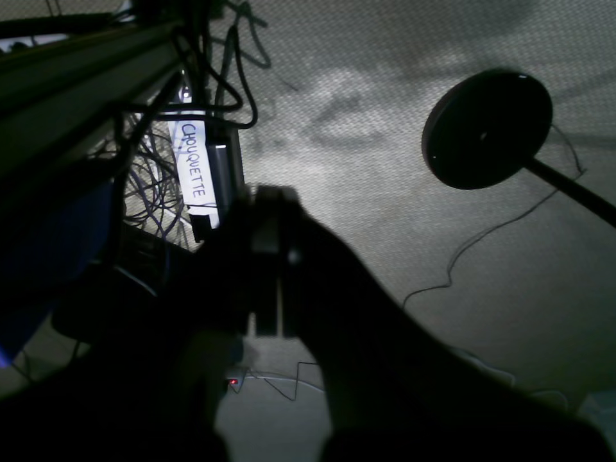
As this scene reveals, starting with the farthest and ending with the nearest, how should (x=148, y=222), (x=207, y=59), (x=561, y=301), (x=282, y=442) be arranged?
1. (x=282, y=442)
2. (x=561, y=301)
3. (x=148, y=222)
4. (x=207, y=59)

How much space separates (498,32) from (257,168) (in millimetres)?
468

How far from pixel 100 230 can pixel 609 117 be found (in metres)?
0.877

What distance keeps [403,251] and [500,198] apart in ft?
0.733

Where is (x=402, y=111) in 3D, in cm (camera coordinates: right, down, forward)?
(16.9, -21.8, 66.6)

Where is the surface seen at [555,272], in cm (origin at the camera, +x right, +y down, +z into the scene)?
(59.4, 10.0, 91.4)

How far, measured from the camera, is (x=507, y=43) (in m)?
0.620

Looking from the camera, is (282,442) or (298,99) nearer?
(298,99)

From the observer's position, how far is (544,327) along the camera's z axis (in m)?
1.019

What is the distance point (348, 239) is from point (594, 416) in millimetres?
1069

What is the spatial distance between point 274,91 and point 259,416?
1061mm

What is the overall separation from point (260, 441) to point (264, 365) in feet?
1.476

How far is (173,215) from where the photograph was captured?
725mm

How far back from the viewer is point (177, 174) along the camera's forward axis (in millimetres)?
668

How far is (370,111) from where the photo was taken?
0.660m

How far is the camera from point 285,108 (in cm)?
64.1

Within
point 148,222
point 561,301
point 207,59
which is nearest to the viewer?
point 207,59

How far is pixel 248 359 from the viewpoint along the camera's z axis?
102.9cm

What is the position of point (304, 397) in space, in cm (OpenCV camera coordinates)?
(-1.5, 54.5, 115.4)

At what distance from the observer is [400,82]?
0.637 m

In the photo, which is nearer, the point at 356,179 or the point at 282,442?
the point at 356,179

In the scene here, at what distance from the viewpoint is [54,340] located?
95.2cm

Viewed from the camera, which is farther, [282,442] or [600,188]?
[282,442]
